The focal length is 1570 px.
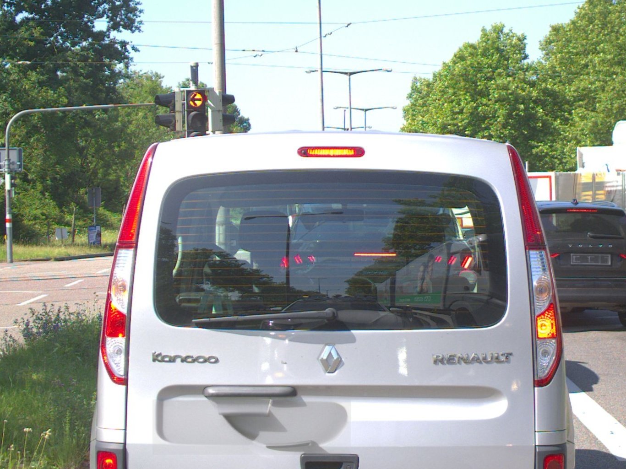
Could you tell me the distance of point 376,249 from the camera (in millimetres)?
5381

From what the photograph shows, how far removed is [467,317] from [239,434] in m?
0.90

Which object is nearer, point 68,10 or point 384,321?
point 384,321

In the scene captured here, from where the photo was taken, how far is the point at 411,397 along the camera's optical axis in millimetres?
5328

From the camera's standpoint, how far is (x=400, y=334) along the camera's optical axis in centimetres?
532

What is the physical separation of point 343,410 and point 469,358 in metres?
0.47

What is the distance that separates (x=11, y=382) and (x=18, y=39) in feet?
196

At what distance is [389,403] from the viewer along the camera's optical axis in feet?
17.6

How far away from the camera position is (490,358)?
5.33m

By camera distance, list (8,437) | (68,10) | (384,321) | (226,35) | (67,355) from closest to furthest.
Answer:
(384,321)
(8,437)
(67,355)
(226,35)
(68,10)

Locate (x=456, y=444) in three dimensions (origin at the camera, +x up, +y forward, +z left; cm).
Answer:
(-71, 531, -49)

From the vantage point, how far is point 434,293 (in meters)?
6.31

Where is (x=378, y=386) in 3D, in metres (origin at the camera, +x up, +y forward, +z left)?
(-0.51, 5.33, -0.22)

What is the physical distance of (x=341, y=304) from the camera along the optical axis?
17.5ft

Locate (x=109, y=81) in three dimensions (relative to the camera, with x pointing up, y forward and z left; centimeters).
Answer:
(741, 7683, 991)

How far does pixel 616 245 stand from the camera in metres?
19.1

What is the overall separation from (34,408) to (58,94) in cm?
5959

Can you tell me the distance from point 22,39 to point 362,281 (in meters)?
65.5

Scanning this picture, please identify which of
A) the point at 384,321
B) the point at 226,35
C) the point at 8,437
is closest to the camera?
the point at 384,321

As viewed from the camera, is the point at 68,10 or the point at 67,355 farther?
the point at 68,10

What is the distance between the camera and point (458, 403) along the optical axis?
534 cm

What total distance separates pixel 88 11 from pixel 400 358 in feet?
231

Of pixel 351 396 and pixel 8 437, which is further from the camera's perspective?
pixel 8 437
